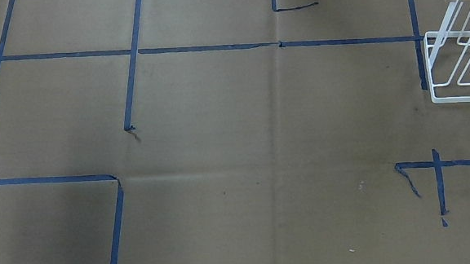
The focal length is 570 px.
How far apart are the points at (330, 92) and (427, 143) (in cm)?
17.5
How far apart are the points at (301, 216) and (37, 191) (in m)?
0.41
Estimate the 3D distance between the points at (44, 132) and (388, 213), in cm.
57.0
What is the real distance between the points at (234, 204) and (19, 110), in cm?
40.6
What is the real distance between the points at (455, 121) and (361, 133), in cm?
15.0
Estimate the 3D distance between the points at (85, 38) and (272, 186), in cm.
44.1
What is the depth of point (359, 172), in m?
0.88
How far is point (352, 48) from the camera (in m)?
0.97
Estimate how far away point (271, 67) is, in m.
0.96
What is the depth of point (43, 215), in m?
0.88
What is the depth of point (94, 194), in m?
0.89
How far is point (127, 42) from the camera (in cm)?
100.1
